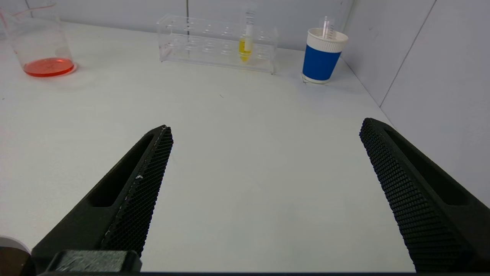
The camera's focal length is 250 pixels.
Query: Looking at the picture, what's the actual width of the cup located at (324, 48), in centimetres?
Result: 6.3 centimetres.
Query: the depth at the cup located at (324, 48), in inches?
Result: 18.1 inches.
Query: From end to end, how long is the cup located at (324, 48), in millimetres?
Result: 89 millimetres.
